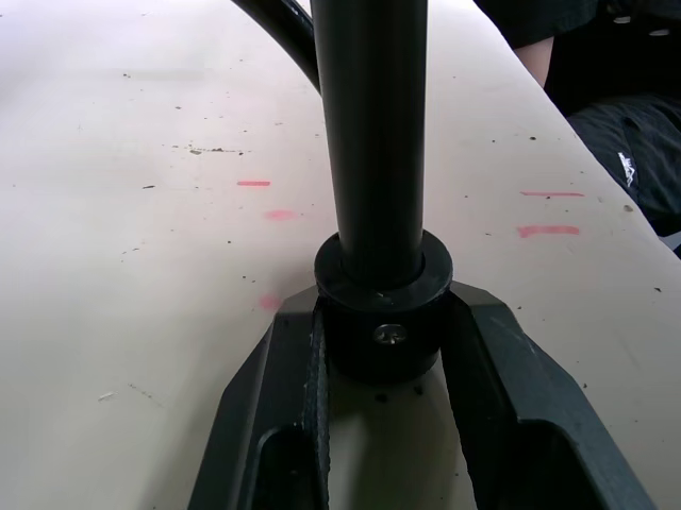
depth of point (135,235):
12.8 cm.
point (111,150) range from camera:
16.1 cm.
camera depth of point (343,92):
6.3 cm.
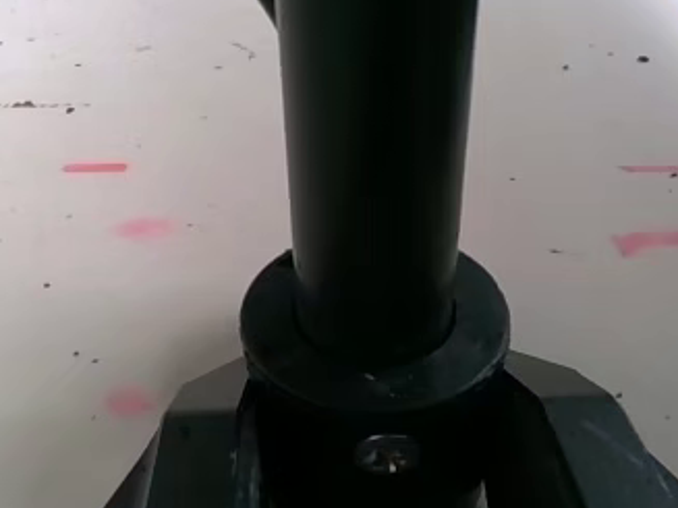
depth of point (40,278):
12.3 cm.
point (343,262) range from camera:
7.4 cm.
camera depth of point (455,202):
7.4 cm.
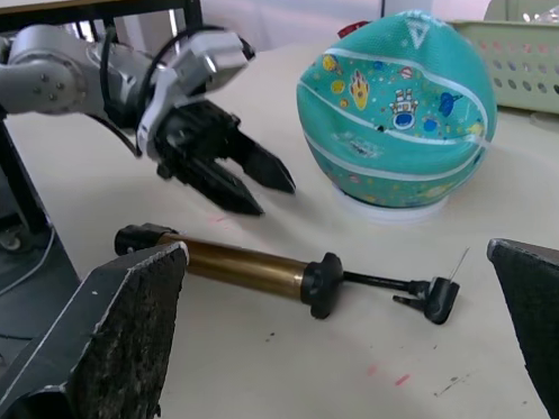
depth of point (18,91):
34.2 cm.
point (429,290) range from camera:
28.9 cm.
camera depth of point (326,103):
38.9 cm.
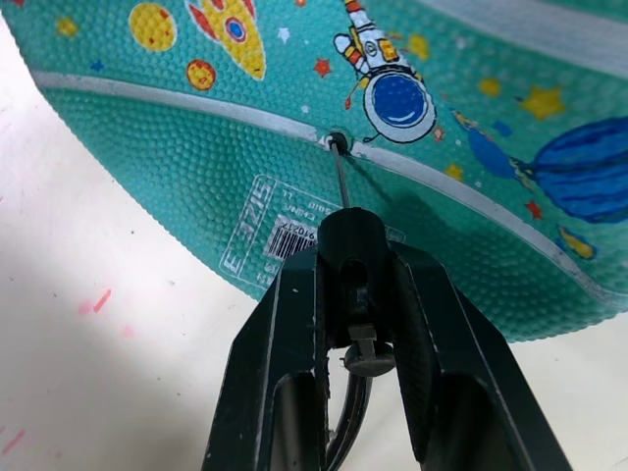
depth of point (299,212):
11.9 cm.
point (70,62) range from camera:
10.8 cm.
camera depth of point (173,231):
12.5 cm.
